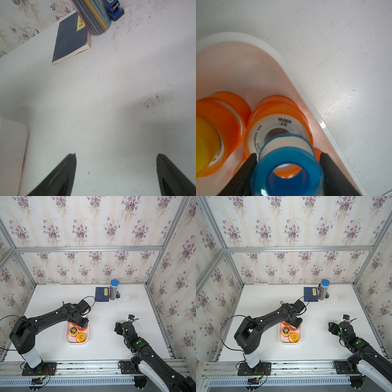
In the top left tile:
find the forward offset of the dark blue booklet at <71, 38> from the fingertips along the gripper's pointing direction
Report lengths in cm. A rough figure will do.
31 centimetres
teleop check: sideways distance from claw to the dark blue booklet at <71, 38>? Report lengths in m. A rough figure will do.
left: 0.13 metres
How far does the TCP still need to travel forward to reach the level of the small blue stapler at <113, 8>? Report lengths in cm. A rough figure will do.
28 centimetres
